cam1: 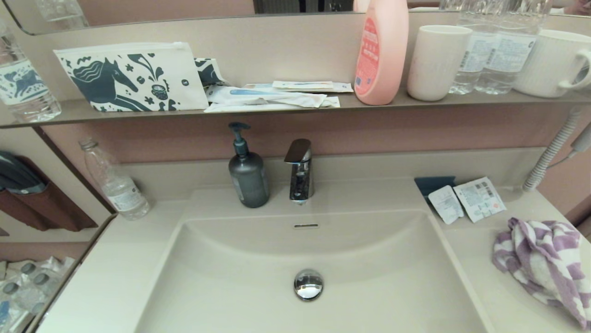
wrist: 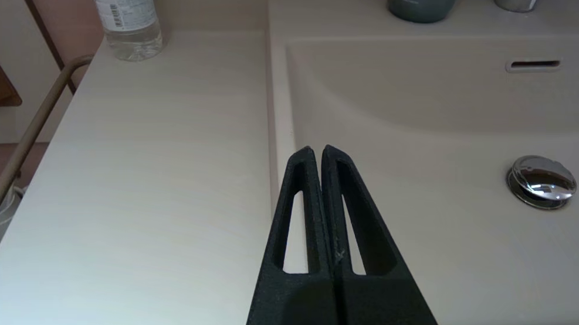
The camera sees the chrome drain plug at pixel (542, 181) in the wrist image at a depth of forty-two centimetres.
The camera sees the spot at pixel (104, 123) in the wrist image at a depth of thirty-nine centimetres.
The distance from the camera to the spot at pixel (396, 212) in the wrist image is forty centimetres.
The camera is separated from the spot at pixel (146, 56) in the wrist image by forty-seven centimetres.
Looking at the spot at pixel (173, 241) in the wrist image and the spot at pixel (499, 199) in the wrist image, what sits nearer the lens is the spot at pixel (173, 241) in the wrist image.
